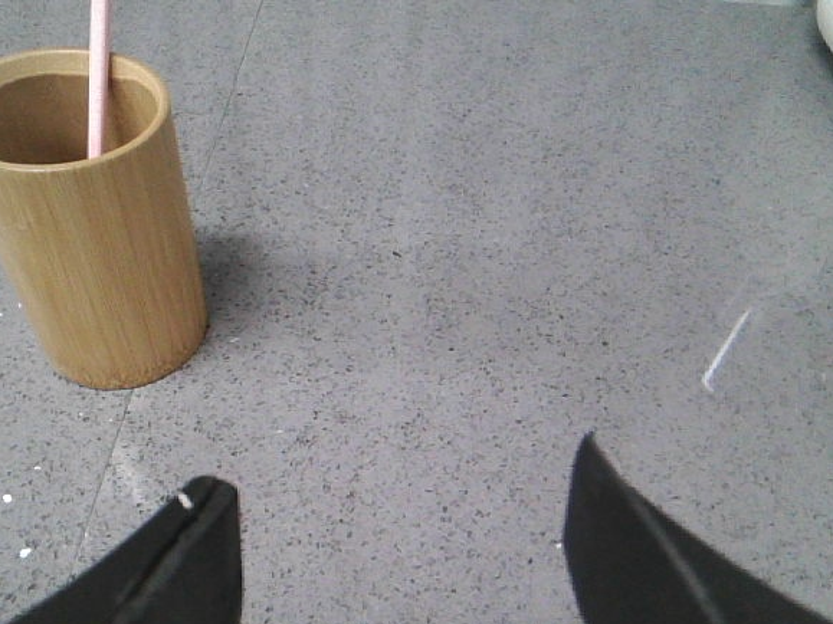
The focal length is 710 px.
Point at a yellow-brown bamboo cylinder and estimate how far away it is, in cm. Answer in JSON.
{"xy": [78, 216], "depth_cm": 25.8}
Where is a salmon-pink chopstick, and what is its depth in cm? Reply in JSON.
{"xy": [99, 75], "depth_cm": 28.6}
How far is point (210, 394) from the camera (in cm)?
34.3
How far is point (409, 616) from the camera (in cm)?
28.3
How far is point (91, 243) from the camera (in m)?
0.269
